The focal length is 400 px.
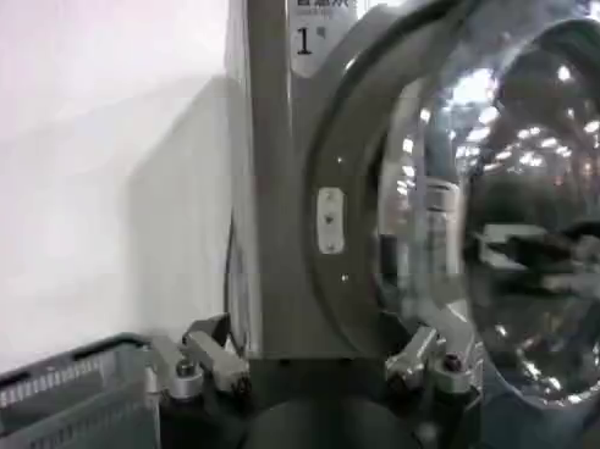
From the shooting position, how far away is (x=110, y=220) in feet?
3.313

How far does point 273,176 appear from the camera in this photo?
1.628ft

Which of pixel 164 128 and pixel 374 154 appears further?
pixel 164 128

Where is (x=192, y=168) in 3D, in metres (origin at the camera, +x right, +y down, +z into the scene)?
(-0.291, -0.149, 1.082)

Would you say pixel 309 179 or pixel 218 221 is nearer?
pixel 309 179

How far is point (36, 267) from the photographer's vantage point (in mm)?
953

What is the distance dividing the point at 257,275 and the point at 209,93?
75.2 centimetres

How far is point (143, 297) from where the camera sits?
1035 mm

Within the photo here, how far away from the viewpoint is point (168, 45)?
105.5cm

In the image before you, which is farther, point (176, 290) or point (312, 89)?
point (176, 290)

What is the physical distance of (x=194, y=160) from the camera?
1083 mm

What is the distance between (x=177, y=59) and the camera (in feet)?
3.496

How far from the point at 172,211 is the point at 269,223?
2.089 ft

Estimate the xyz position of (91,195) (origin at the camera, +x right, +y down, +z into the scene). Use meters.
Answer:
(-0.524, -0.072, 0.994)

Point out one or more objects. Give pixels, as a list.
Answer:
- door (534,244)

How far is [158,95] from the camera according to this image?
104.9cm

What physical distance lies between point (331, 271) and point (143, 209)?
0.698 metres

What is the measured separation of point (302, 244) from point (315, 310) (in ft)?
0.281
